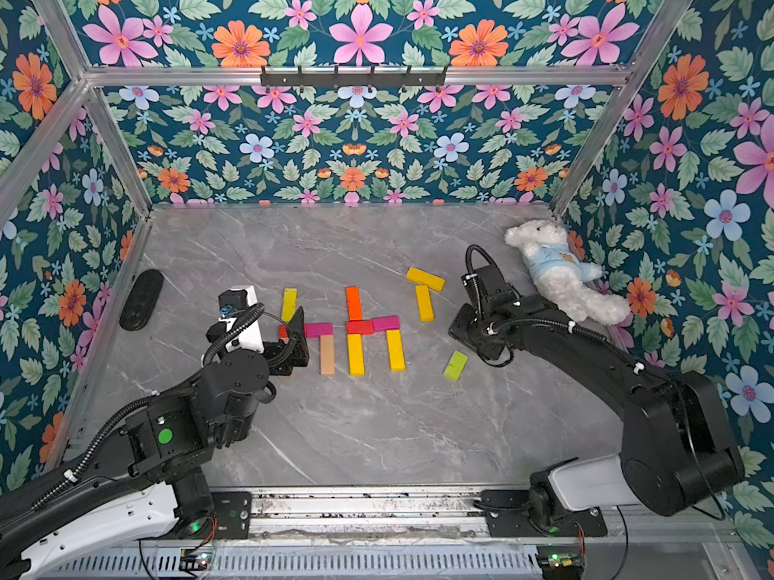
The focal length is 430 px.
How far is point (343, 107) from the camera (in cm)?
103.0
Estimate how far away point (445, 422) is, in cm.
85.6
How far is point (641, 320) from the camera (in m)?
0.963
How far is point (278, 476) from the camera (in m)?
0.802
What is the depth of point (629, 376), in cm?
48.1
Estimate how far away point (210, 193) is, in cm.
123.2
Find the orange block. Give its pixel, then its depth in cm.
(354, 299), 102.1 cm
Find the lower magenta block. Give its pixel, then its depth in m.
(385, 324), 0.982 m
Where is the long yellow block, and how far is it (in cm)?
(290, 298), 102.6 cm
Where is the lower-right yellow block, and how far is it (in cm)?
(356, 346), 94.2 cm
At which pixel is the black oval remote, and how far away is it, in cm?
(142, 300), 99.7 cm
